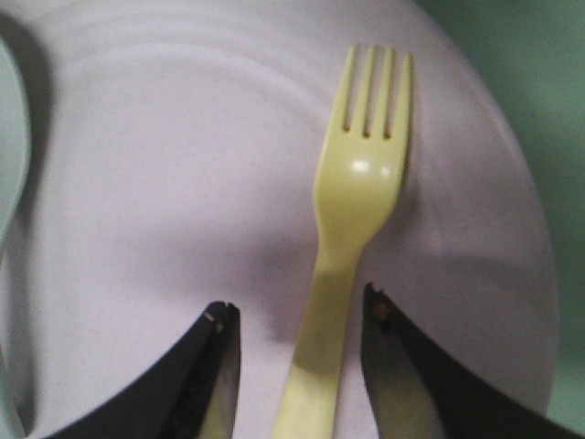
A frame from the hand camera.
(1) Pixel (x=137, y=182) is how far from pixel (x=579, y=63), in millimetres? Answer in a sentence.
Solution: A string stretched from pixel (x=579, y=63) to pixel (x=137, y=182) would measure 140 mm.
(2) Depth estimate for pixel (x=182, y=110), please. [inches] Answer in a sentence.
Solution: Along the camera's viewing axis, pixel (x=182, y=110) is 5.7 in out.
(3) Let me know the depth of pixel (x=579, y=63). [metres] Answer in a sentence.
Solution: The camera is separated from pixel (x=579, y=63) by 0.131 m.
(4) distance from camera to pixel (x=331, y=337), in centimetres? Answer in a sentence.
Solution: Pixel (x=331, y=337) sits 14.0 cm from the camera.
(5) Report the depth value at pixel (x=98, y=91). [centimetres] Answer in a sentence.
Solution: In camera coordinates, pixel (x=98, y=91) has a depth of 14.7 cm.
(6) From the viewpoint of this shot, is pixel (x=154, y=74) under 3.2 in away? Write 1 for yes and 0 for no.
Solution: 0
